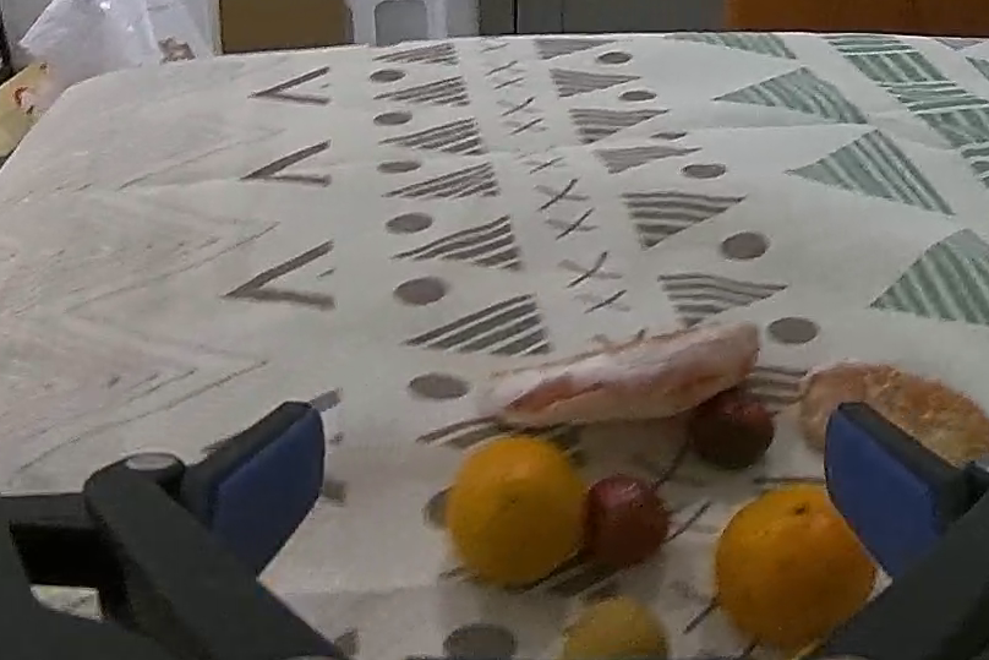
Q: Working up from the photo's lower edge, would the orange fruit seen at (517,495) be met later than the dull yellow-green round fruit seen at (612,633)?
A: yes
Q: Suppose the image is a map with north at the top. Is the orange fruit seen at (517,495) north of the dull yellow-green round fruit seen at (612,633)?
A: yes
